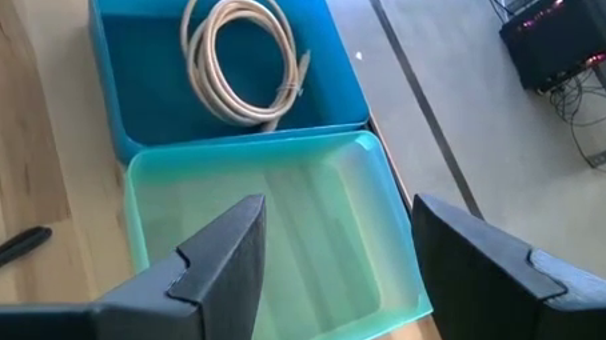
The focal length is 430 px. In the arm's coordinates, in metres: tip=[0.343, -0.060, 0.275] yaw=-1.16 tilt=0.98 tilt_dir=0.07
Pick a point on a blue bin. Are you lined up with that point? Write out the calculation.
Blue bin: pixel (136, 55)
Spot straight below the gripper: (147, 332)
Gap right in the picture ≈ -0.058 m
Gap up in the picture ≈ 0.248 m
Picture right, in the arm's axes = (cos(yaw), sin(yaw)) = (cos(-1.16), sin(-1.16)) = (0.399, -0.917)
Picture up, in the arm's axes = (-sin(yaw), cos(yaw)) = (0.917, 0.399)
Move = gap right × picture right + gap up × picture up = -0.058 × (0.399, -0.917) + 0.248 × (0.917, 0.399) = (0.204, 0.152) m
Target = tip + move = (0.343, -0.060) + (0.204, 0.152) = (0.547, 0.092) m
Distance to move = √(0.204² + 0.152²) = 0.254 m
Lined up (within 0.02 m)? 0.254 ≥ 0.02, so no
